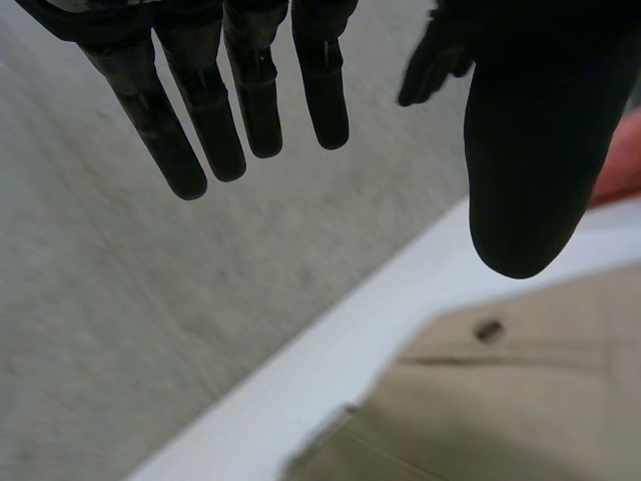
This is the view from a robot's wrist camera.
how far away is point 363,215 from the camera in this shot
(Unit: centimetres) 72.3 cm.
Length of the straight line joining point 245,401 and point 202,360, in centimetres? 9.4 cm.
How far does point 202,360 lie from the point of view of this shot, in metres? 0.561 m.
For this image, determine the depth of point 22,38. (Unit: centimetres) 50.1 cm.
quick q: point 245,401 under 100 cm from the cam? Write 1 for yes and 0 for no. 1
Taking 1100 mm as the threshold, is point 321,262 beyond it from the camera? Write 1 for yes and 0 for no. 0
